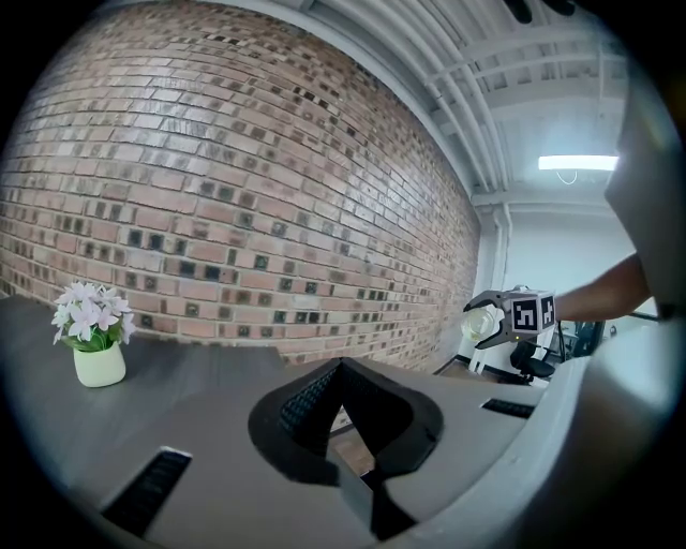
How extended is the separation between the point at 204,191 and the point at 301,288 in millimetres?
454

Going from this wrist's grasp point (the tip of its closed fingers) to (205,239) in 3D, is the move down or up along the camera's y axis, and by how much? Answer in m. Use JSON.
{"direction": "up", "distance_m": 0.153}

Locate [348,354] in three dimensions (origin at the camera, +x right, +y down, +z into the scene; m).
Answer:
(0.029, 0.410, 0.769)

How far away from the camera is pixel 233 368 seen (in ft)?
1.176

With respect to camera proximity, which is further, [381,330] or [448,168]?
[448,168]

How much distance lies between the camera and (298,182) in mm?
522

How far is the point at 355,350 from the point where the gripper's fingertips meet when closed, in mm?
766

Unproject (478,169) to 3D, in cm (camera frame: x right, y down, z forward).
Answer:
(153.0, -117.3, 132.1)

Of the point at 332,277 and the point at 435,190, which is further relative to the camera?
the point at 435,190

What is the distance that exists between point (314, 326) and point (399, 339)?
0.675 m

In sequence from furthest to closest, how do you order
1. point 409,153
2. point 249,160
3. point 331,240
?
1. point 409,153
2. point 331,240
3. point 249,160

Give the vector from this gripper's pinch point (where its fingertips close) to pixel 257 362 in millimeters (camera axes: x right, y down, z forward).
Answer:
(-266, 217, 310)

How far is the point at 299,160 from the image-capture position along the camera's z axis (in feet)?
1.668

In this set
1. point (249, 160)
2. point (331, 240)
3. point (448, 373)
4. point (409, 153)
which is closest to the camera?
point (249, 160)

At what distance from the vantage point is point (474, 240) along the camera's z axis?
1982 millimetres

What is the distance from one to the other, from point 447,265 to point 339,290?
122.3 cm

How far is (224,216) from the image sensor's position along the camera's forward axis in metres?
0.407

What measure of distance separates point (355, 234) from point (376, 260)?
0.183 m

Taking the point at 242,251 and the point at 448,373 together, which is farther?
the point at 448,373

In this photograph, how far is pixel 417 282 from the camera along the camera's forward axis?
3.473 feet

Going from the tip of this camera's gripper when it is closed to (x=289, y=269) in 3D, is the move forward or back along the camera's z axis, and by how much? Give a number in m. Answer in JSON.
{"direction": "forward", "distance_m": 0.441}

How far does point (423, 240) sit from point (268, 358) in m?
1.120

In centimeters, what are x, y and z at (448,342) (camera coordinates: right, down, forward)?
(136.9, 89.9, 179.4)

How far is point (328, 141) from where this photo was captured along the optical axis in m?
0.558

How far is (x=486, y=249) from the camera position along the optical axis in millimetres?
2152

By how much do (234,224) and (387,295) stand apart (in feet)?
2.573

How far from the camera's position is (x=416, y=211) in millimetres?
963
